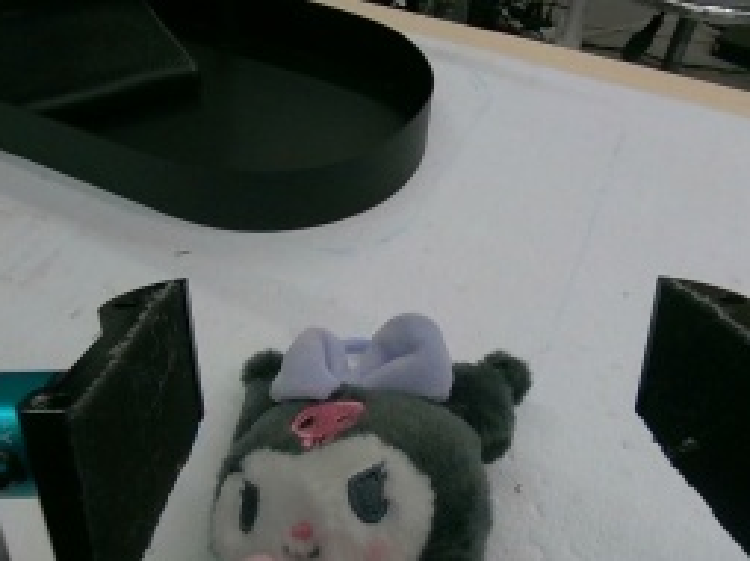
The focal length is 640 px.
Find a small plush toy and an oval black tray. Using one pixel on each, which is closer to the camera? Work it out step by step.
Small plush toy: pixel (352, 494), depth ≈ 13.5 cm
Oval black tray: pixel (270, 152), depth ≈ 30.5 cm
Comparison: 13.5 < 30.5
Answer: small plush toy
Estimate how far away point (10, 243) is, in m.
0.259
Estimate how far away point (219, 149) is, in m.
0.305
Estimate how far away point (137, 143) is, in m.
0.306
